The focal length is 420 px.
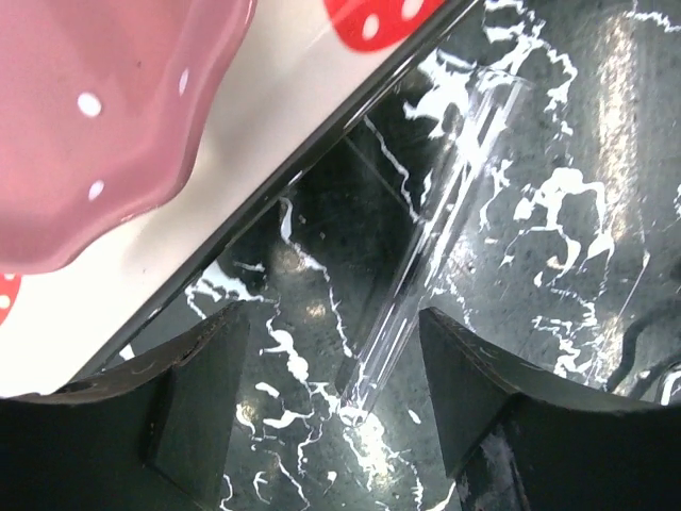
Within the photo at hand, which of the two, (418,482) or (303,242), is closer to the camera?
(303,242)

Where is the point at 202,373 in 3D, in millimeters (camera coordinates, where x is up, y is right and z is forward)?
(-26, -32, 95)

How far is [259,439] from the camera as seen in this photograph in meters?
0.202

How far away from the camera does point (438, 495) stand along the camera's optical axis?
0.223 m

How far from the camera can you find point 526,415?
2.67 inches

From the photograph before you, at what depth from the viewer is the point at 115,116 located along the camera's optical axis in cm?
11.8

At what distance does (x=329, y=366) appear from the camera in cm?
17.9

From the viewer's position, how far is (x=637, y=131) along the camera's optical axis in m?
0.131

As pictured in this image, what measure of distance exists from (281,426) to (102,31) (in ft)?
0.555

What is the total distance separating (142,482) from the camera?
0.228ft

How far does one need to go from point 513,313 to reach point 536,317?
10 millimetres

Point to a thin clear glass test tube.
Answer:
[436, 245]

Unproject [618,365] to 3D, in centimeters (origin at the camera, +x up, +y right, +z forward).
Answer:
(-4.6, 12.0, 17.8)

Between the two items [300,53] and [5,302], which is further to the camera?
[5,302]

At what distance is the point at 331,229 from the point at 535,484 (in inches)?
3.94

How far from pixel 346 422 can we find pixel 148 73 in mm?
162

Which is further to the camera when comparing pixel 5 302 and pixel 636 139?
pixel 5 302

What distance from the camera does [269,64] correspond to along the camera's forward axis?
4.58 inches
